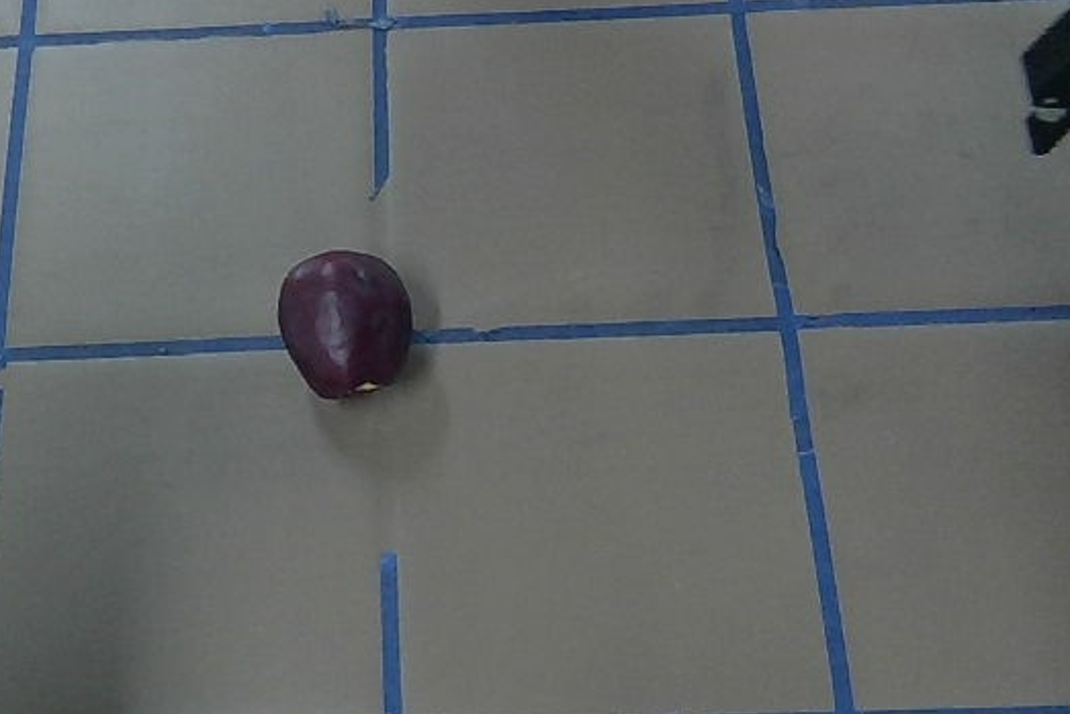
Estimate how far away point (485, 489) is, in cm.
83.9
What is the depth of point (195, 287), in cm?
90.6
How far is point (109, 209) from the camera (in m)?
0.94
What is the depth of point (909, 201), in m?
0.91
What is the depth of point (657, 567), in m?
0.82
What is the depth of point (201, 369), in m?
0.88
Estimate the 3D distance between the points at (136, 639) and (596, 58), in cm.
48.2
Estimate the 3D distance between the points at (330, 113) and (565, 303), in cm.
20.7
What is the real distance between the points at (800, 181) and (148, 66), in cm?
44.1
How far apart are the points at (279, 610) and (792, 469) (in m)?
0.31
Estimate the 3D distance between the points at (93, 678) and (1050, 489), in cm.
56.0
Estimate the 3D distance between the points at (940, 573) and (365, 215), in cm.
40.3
